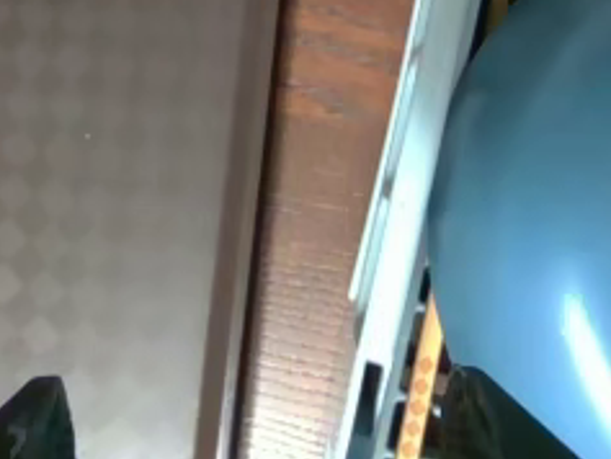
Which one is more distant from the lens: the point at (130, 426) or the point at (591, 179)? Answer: the point at (130, 426)
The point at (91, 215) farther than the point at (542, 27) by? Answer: 0.100 m
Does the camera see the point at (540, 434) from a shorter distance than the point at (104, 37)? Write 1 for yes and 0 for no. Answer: 1
